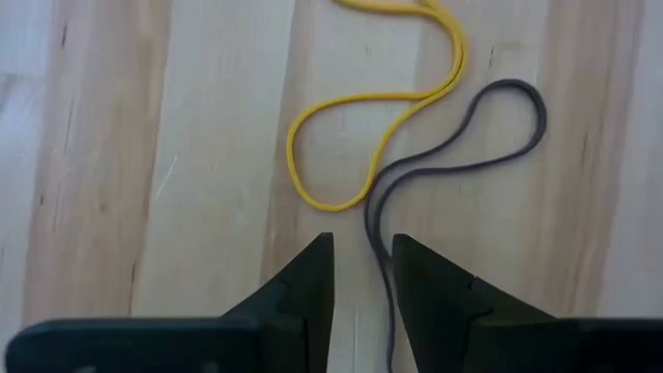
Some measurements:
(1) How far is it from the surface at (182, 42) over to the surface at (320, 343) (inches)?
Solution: 4.4
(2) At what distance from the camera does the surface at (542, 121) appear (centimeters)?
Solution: 12.0
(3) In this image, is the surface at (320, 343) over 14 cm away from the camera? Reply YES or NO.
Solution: NO.
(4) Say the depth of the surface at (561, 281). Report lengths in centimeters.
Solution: 12.2
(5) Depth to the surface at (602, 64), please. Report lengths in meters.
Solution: 0.119
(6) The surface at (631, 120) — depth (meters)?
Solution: 0.120
